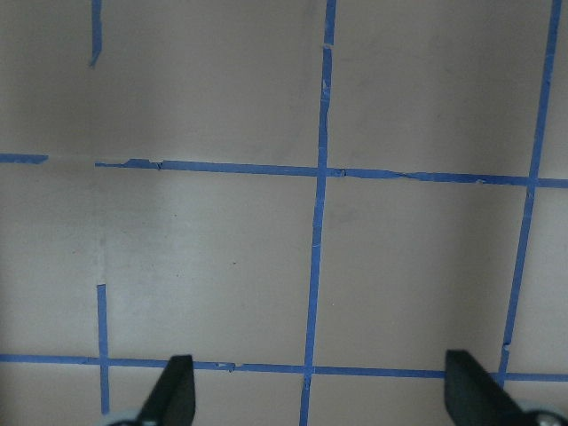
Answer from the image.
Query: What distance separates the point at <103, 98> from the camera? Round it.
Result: 17in
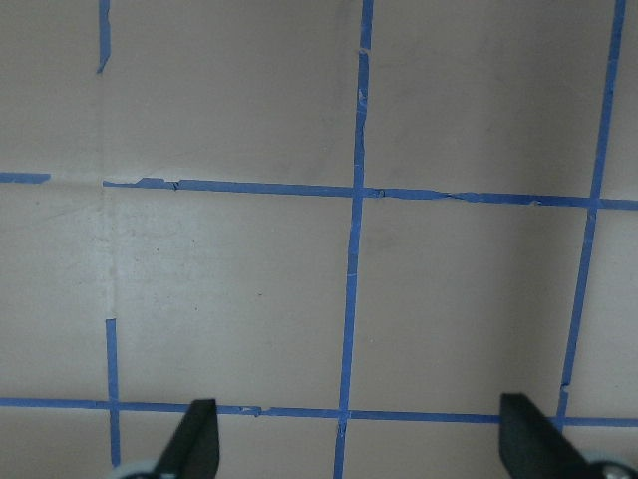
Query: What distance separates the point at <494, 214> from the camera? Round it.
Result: 18in
